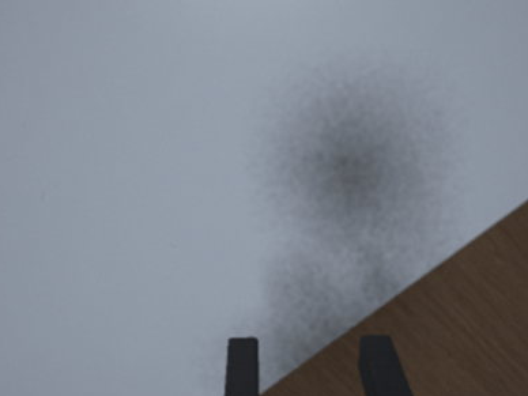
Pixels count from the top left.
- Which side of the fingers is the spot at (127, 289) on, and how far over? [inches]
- left 2.6 inches
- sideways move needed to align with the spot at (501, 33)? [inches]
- right 2.7 inches
